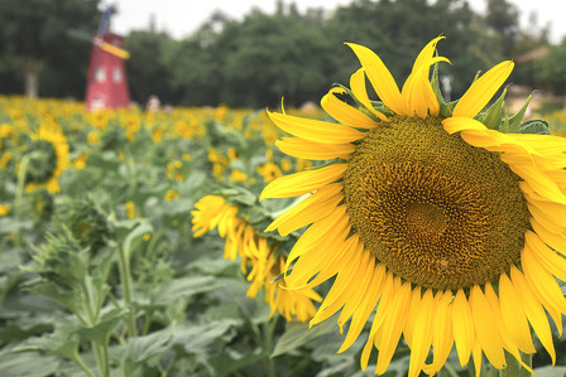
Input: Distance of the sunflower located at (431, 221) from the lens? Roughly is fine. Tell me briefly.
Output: Depth: 803 mm.
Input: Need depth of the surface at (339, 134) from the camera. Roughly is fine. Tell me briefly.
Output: Looks like 791 mm.
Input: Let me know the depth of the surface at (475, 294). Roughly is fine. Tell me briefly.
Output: Around 792 mm.
